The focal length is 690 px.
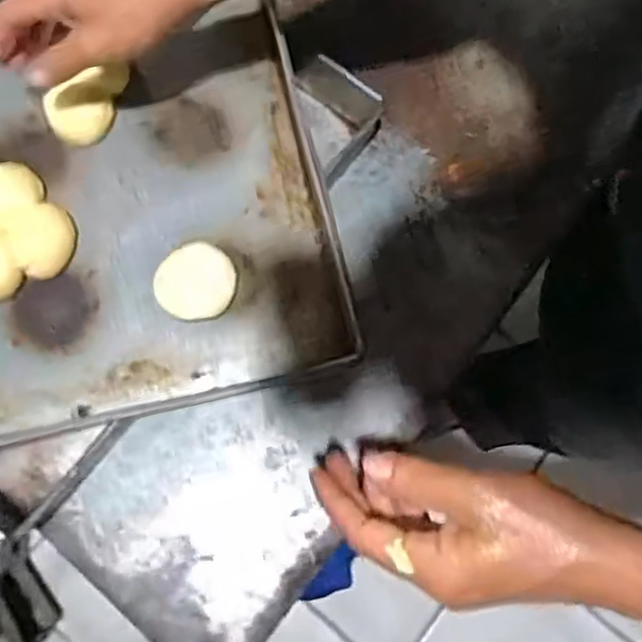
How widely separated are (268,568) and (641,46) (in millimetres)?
586

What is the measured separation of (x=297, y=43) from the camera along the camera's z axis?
0.646m

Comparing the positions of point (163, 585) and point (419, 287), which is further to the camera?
point (419, 287)

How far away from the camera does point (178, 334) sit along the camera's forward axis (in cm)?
53.0

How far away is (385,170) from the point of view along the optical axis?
24.87 inches

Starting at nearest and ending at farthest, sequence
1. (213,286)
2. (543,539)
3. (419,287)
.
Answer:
(543,539) < (213,286) < (419,287)

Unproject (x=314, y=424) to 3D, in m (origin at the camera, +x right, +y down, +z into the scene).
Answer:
(-0.008, 0.080, 0.585)

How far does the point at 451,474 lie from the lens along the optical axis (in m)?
0.388

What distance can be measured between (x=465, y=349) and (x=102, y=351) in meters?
0.300

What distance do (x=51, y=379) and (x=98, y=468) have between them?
0.089 m

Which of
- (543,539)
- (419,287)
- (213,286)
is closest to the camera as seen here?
(543,539)

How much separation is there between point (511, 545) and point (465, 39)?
1.616 feet

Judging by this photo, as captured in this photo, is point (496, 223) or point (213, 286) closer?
point (213, 286)

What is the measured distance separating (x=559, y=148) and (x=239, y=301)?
0.330 m

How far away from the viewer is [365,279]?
605 millimetres

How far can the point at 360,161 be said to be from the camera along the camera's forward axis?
63.0 centimetres

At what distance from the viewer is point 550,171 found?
629mm

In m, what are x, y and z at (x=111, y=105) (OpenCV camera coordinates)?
(-0.175, -0.181, 0.549)

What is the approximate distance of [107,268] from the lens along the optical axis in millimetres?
544

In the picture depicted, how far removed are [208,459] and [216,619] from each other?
115 mm

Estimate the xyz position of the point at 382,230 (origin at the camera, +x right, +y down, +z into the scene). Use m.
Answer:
(0.053, -0.085, 0.615)

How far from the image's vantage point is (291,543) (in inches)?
22.36
